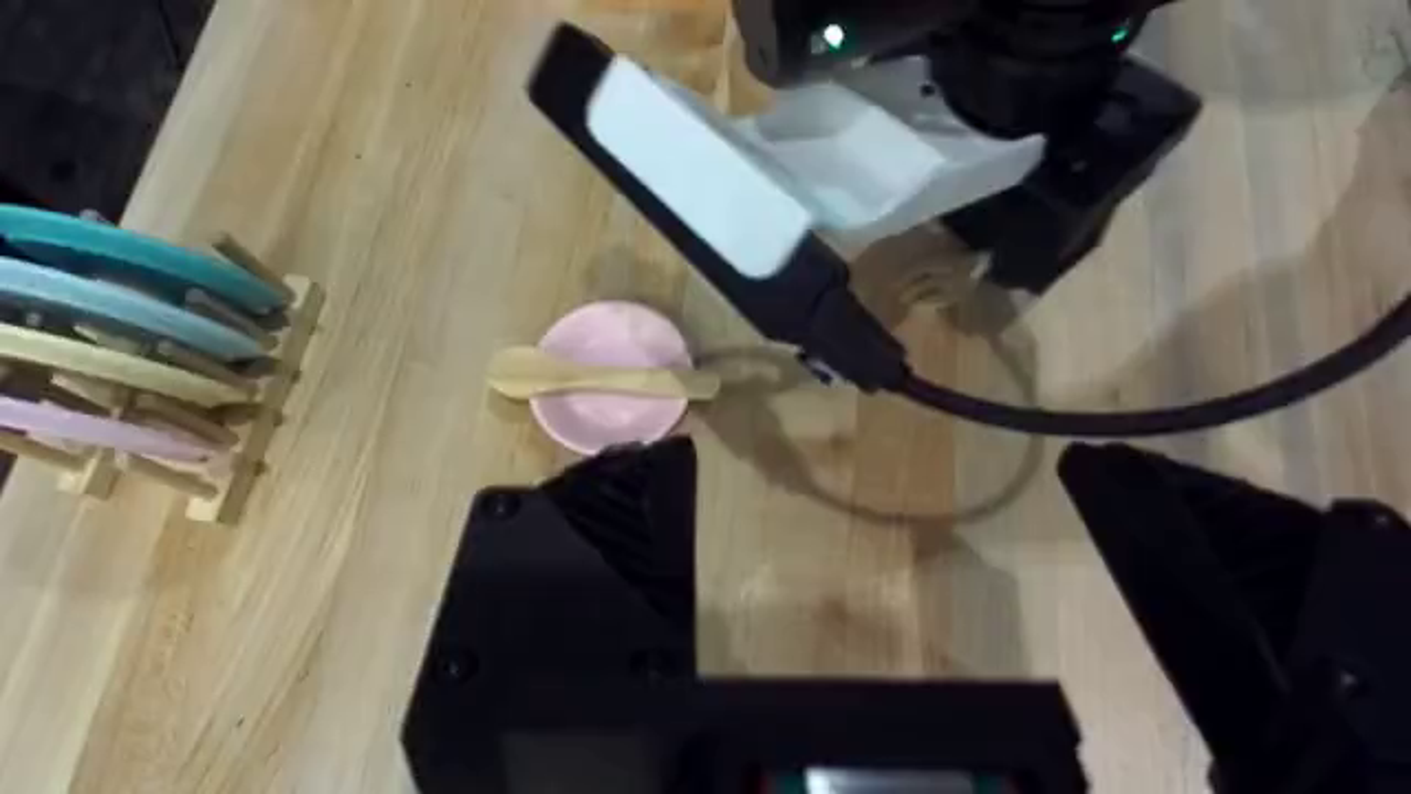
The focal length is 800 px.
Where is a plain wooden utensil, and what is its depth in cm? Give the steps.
Pixel: (532, 373)
Edge pixels: (490, 372), (717, 375)
Apparent size = √((717 - 490)² + (375 - 372)²) = 227 px
Actual size ≈ 10.7 cm
Distance from the camera = focal length · actual size / apparent size = 800 · 10.7 / 227 = 37.7 cm
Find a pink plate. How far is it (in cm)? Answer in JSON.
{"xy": [614, 334], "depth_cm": 39.5}
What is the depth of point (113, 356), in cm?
29.5
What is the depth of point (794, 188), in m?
0.216
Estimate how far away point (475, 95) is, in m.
0.461
